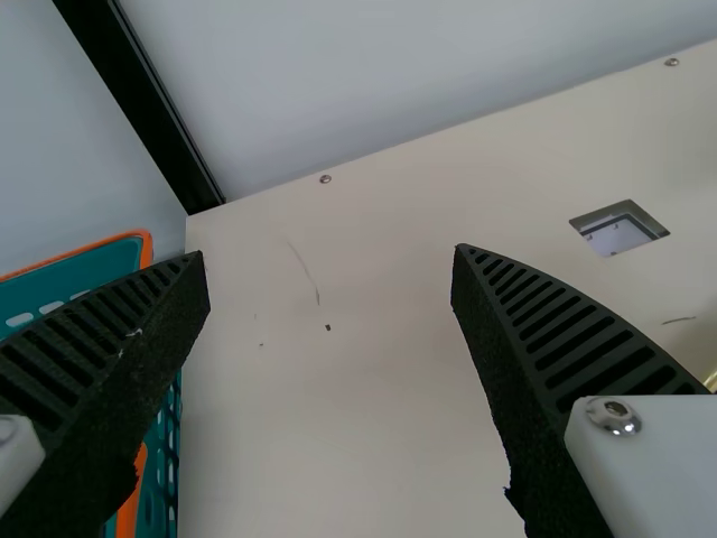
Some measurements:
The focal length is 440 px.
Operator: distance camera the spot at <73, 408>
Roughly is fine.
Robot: The spot at <73, 408> appears at a camera distance of 8 cm.
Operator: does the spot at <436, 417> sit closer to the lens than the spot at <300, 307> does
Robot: Yes
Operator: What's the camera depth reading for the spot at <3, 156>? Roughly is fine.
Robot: By my estimate, the spot at <3, 156> is 47 cm from the camera.
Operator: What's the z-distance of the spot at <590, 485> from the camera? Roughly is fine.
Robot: The spot at <590, 485> has a depth from the camera of 6 cm.
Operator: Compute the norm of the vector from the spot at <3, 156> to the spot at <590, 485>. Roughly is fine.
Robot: The spot at <590, 485> lies at a distance from the spot at <3, 156> of about 60 cm.
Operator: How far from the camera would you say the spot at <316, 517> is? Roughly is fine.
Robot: From where the picture was taken, the spot at <316, 517> is about 28 cm away.
